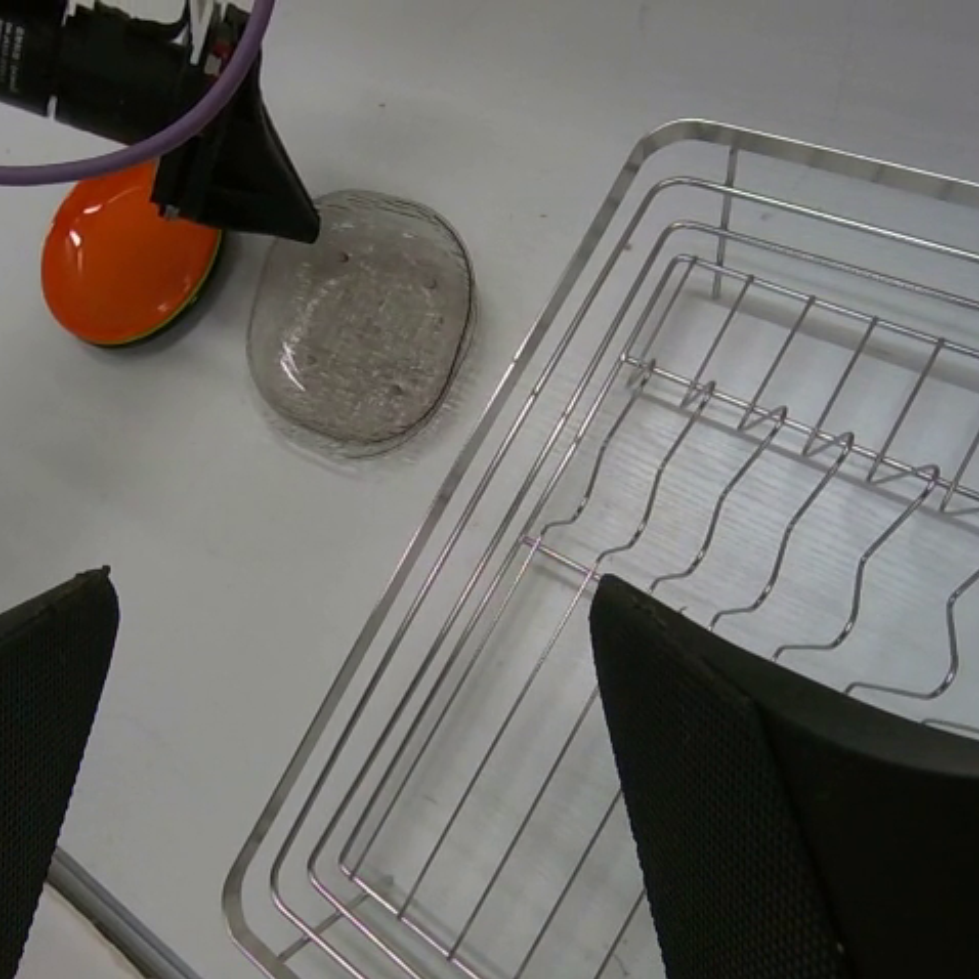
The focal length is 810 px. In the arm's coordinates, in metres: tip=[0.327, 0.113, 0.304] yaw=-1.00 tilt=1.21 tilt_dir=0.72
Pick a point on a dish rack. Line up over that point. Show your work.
Dish rack: at (764, 410)
Going straight down, the gripper lands at: (585, 688)
Gap right in the image ≈ 0.099 m
Gap up in the image ≈ 0.135 m
Image right, in the arm's axes = (cos(yaw), sin(yaw)) = (cos(-1.00), sin(-1.00)) = (0.540, -0.841)
Image up, in the arm's axes = (-sin(yaw), cos(yaw)) = (0.841, 0.540)
Move = gap right × image right + gap up × image up = 0.099 × (0.540, -0.841) + 0.135 × (0.841, 0.540) = (0.167, -0.010) m
New position = tip + move = (0.327, 0.113) + (0.167, -0.010) = (0.494, 0.103) m
Length of the move = √(0.167² + (-0.010)²) = 0.167 m
Already lined up (within 0.02 m)? 0.167 ≥ 0.02, so no
